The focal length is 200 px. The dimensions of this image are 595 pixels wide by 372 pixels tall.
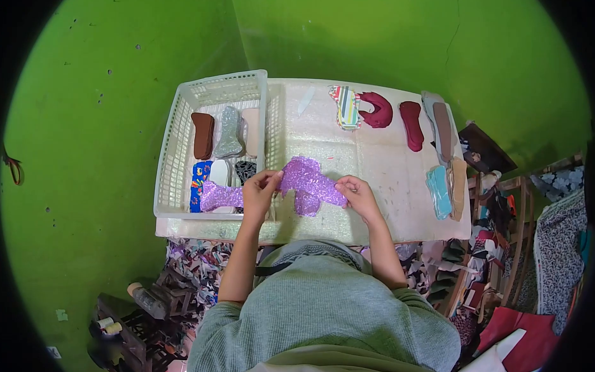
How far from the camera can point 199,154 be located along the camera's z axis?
55.2 cm

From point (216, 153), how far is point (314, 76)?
914 millimetres

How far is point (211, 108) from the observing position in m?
0.635

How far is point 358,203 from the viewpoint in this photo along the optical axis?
39.7 centimetres

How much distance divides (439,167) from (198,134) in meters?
0.827

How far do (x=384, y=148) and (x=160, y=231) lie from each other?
81.1cm

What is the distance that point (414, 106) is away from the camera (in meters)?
0.604

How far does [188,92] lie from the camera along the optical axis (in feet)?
1.774

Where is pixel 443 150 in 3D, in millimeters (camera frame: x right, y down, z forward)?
(561, -138, 590)

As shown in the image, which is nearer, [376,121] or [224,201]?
[224,201]

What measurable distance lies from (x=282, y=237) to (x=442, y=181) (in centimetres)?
57.0

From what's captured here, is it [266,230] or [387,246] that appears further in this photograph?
[266,230]

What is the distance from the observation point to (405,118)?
61.0cm

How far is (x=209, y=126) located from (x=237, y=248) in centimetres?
42.0

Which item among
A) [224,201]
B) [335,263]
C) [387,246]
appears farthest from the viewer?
[224,201]

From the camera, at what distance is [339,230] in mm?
554

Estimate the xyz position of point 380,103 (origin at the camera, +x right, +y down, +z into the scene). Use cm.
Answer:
(30.5, -30.6, 63.4)

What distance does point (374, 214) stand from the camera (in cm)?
38.1

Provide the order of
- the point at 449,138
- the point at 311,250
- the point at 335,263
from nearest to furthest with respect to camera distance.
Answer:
the point at 335,263
the point at 311,250
the point at 449,138

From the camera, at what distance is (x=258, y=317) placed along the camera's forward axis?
20.3 centimetres

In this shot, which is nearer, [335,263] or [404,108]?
[335,263]

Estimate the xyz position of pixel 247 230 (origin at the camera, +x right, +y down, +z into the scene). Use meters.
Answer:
(-0.093, 0.083, 0.352)

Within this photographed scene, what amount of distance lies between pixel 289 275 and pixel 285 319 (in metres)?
0.076
